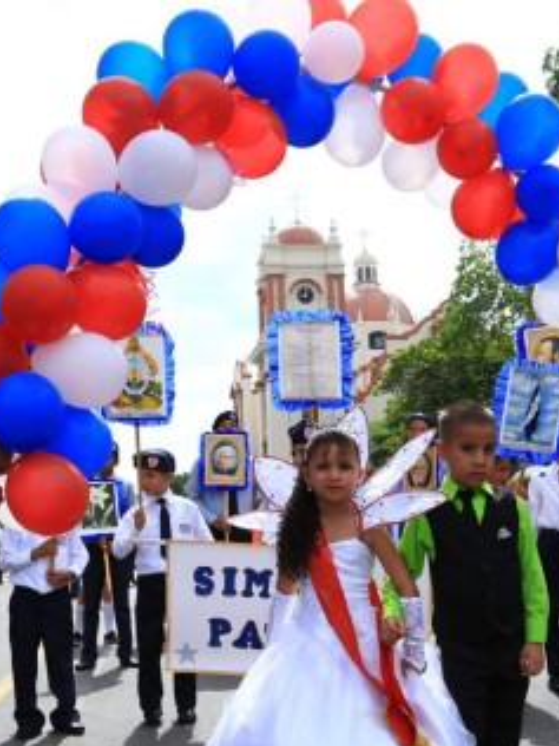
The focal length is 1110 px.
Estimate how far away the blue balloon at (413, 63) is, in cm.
583.6
